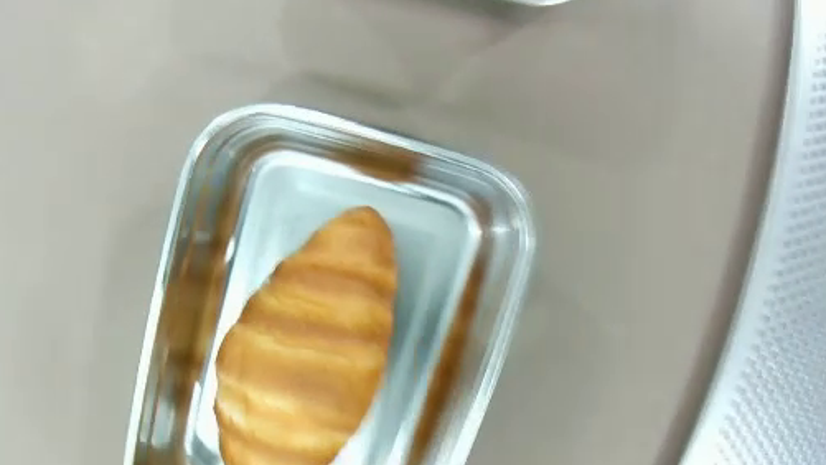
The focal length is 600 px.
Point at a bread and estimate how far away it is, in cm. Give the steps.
Pixel: (304, 355)
Edge pixels: (240, 319), (372, 401)
Size in the image = √((372 - 240)² + (401 - 319)²) = 155 px
Real size ≈ 6.2 cm
Depth = focal length × real size / size in the image = 600 × 6.2 / 155 = 24.0 cm
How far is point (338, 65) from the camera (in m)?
0.241
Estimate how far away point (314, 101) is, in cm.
24.6
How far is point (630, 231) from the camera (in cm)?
24.9
